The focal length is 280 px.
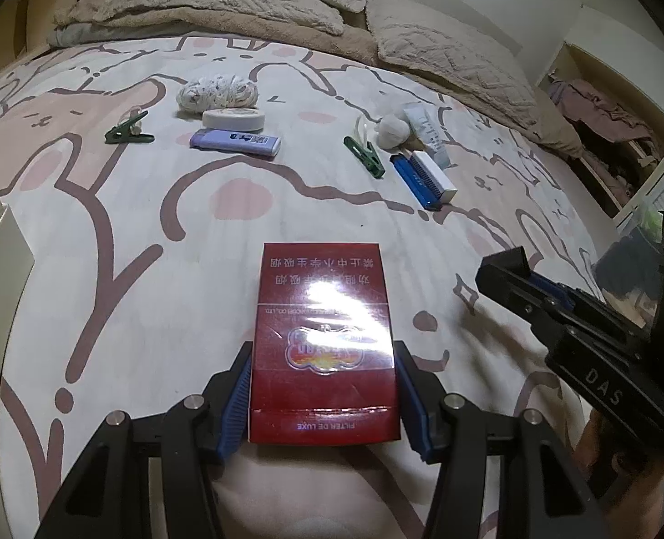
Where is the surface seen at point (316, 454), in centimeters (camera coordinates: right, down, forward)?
(-0.6, 8.1, 10.3)

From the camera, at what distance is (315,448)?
0.344 feet

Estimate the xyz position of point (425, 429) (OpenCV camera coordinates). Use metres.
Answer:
(0.027, 0.046, 0.068)

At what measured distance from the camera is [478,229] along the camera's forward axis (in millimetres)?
258

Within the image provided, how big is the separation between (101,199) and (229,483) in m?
0.193

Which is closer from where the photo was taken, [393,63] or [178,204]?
[178,204]

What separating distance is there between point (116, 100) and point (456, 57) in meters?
0.839

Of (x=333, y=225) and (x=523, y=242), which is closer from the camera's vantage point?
(x=333, y=225)

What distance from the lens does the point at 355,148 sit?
0.250 metres

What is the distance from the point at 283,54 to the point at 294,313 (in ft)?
1.735

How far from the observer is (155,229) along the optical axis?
0.145 meters

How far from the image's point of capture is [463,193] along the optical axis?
0.974 ft

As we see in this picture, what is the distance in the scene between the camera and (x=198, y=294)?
0.131 meters

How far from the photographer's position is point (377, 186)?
237 mm

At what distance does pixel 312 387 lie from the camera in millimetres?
94

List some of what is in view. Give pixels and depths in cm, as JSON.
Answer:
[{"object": "red cigarette box", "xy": [324, 347], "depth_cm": 10.3}, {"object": "bed", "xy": [97, 247], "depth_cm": 12.4}]

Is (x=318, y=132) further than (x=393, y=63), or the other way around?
(x=393, y=63)

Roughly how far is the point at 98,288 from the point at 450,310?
21.6 cm
